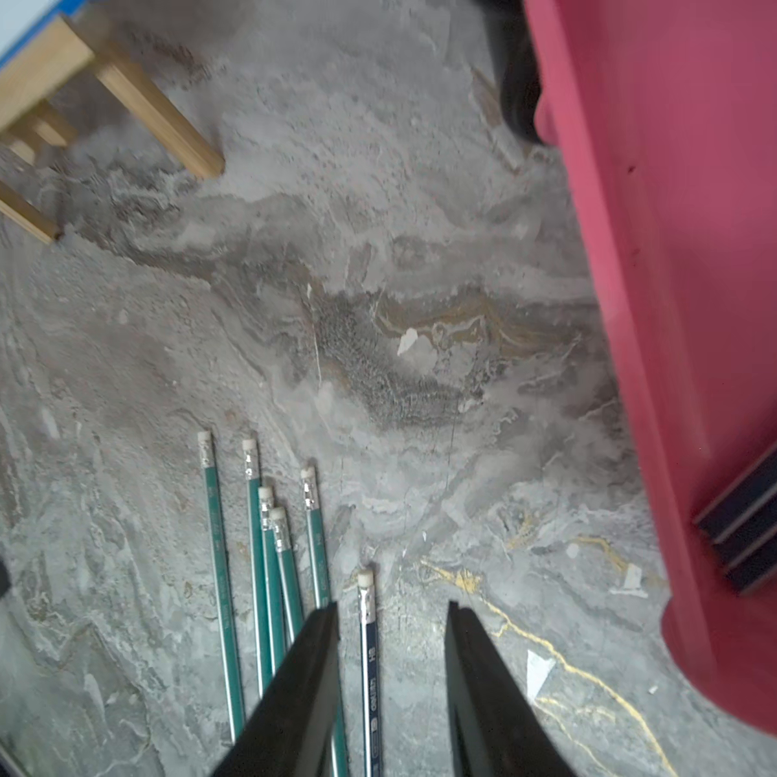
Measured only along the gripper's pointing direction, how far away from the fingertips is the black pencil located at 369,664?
6.0 cm.
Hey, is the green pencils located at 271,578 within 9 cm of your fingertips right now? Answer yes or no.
No.
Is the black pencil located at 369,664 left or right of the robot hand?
Left.
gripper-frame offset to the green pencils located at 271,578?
Left: 6.5 cm, then down: 9.4 cm, then forward: 9.4 cm.
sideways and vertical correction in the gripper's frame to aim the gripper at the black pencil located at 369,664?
Left: 1.3 cm, then down: 10.6 cm.
